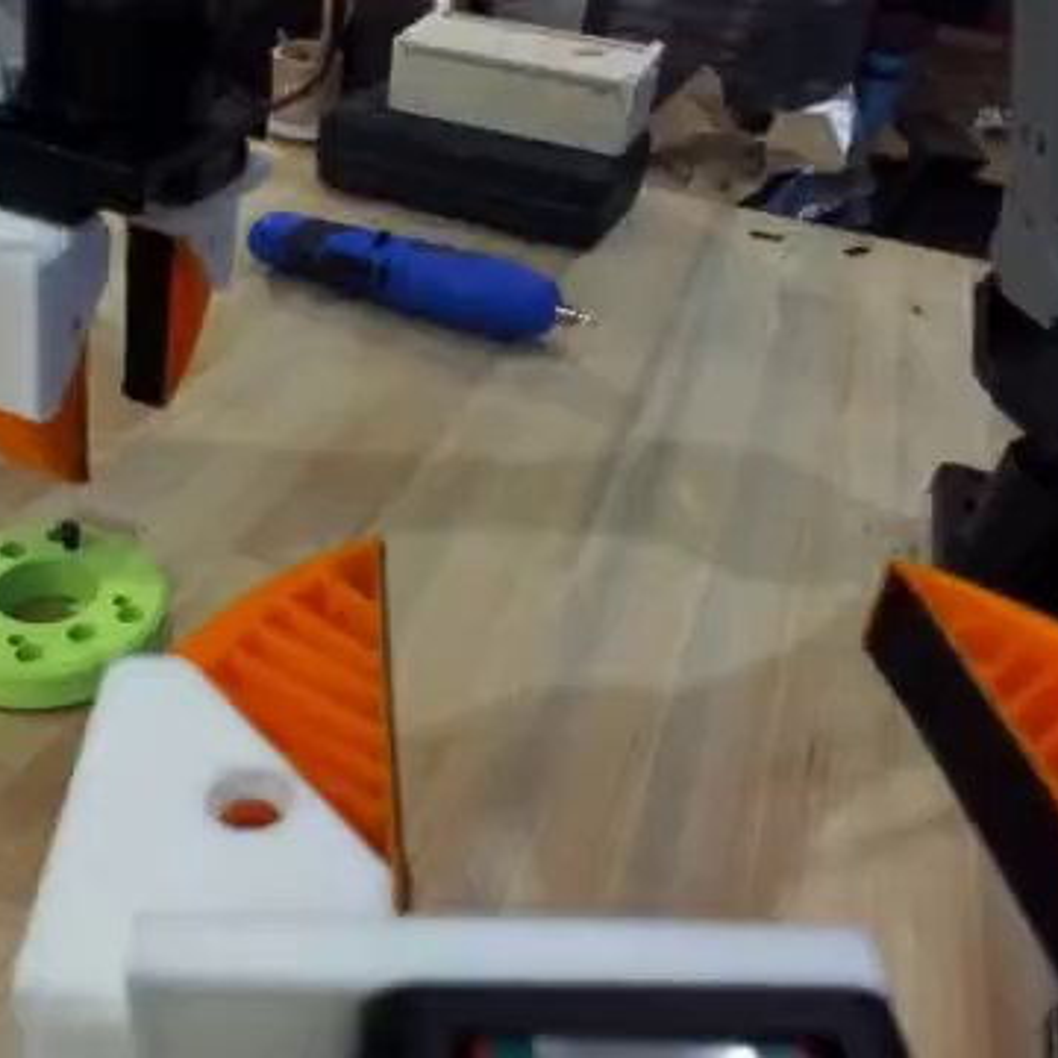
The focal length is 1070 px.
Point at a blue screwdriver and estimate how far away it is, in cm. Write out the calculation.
Pixel: (486, 295)
Opposite edges: (409, 312), (429, 241)
Size in the image = √((429 - 409)² + (312 - 241)²) = 74 px
True size ≈ 4.4 cm
Distance from the camera = focal length × true size / size in the image = 1070 × 4.4 / 74 = 63.6 cm
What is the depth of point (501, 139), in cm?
80.3
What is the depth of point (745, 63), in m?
1.272
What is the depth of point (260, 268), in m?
0.712
